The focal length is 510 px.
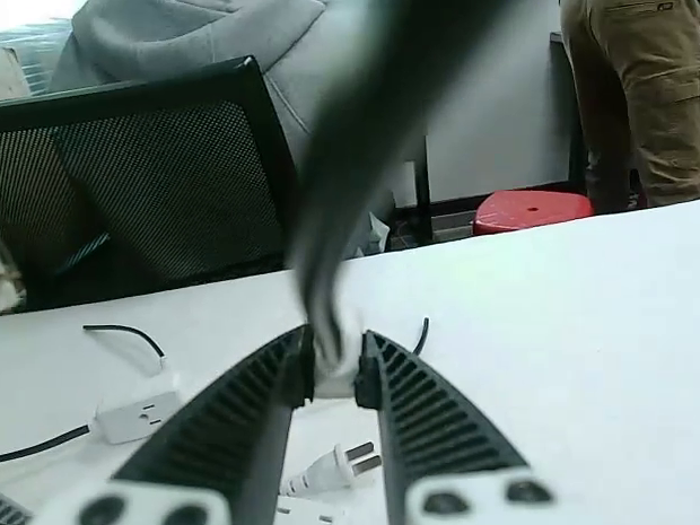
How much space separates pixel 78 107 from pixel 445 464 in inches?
20.87

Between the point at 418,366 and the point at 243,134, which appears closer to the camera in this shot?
the point at 418,366

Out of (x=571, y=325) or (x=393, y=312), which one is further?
(x=393, y=312)

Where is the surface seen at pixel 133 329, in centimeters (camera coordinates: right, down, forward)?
(-16.9, 5.2, 40.2)

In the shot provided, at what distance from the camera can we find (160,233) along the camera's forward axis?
0.617 metres

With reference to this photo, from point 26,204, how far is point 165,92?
0.786 ft

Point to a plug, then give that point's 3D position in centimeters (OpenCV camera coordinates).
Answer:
[333,369], at (-0.4, 2.7, 12.7)

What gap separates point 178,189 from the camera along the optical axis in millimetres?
577

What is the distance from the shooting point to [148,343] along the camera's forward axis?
16.12 inches

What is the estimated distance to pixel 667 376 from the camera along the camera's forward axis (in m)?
0.297

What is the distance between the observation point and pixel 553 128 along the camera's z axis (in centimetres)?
169.1

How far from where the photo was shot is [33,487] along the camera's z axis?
0.979ft

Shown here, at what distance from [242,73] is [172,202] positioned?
7.09 inches

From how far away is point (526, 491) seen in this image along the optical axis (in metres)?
0.076

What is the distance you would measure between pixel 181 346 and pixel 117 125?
252 millimetres

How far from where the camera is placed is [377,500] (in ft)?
0.839

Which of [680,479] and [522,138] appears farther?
[522,138]

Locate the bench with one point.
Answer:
(576, 331)

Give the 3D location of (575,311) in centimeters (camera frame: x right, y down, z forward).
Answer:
(15.7, 3.4, 36.2)
